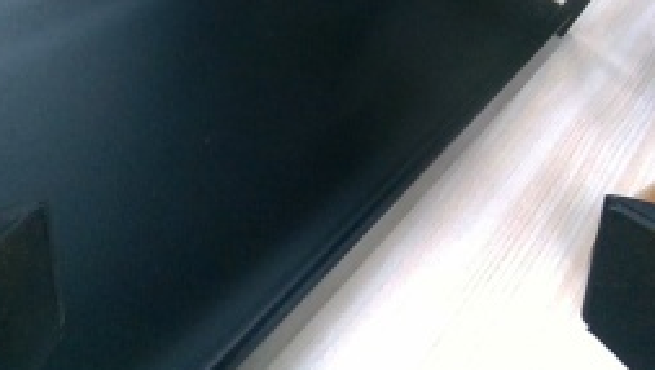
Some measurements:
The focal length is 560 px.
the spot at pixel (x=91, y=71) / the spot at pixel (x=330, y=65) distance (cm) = 10.1
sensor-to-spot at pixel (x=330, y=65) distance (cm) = 25.0
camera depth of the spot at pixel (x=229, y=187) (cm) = 19.6
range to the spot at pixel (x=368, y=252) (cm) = 20.4
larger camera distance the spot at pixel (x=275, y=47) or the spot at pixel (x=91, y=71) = spot at pixel (x=275, y=47)
